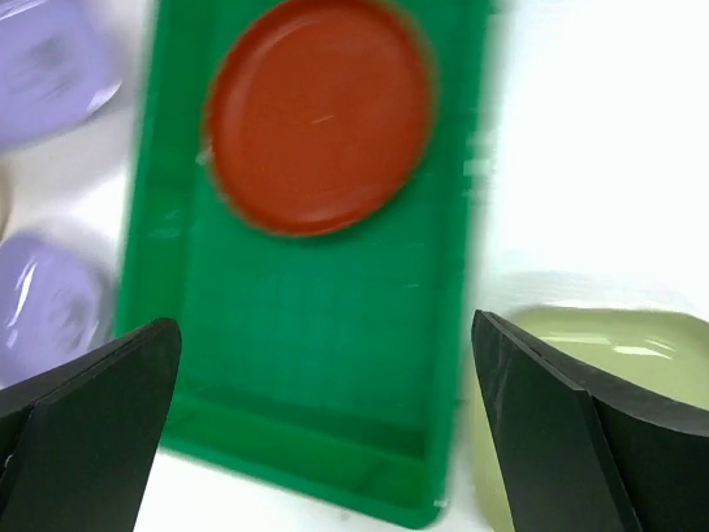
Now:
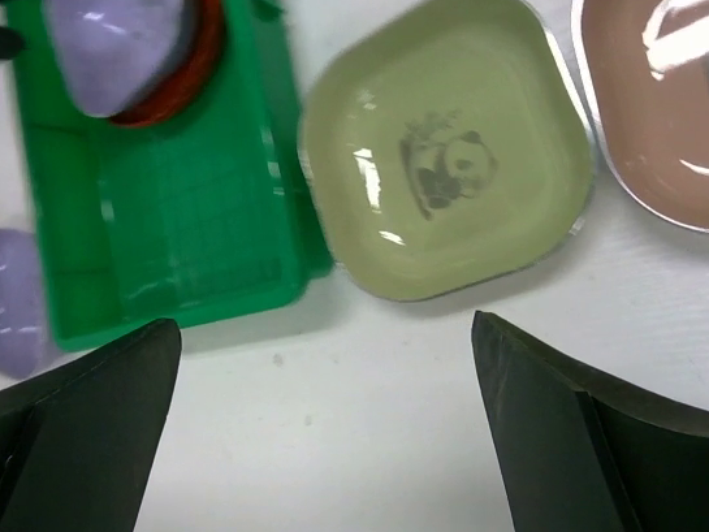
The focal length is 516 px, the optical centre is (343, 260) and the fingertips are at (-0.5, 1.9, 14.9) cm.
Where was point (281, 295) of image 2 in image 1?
[414, 519]
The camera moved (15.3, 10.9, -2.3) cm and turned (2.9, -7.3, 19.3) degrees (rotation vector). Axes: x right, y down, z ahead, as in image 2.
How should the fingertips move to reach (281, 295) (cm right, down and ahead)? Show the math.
In image 1: (414, 519)
Lens distortion: small
With the camera's turn undone = (414, 519) rotated by (-2.9, 7.3, -19.3) degrees = (577, 510)
Parallax in x = 577 - 281 = 296 px
Pixels from centre = 577 - 343 = 234 px
Depth = (focal length * move right - pixels from centre * move ahead) / parallax = (516 * 15.3 - 234 * (-2.3)) / 296 = (7894.8 - (-538.2)) / 296 = 8433 / 296 = 28.5 cm
Right of the camera = (x - centre x) * depth / focal length = (281 - 343) * 28.5 / 516 = -3.4 cm
Down from the camera = (y - centre y) * depth / focal length = (295 - 260) * 28.5 / 516 = 1.9 cm
Offset = (right, down, depth) - fingertips = (-3.4, 1.9, 28.5) - (-0.5, 1.9, 14.9) = (-2.9, 0.0, 13.6) cm
Between the fingers? no
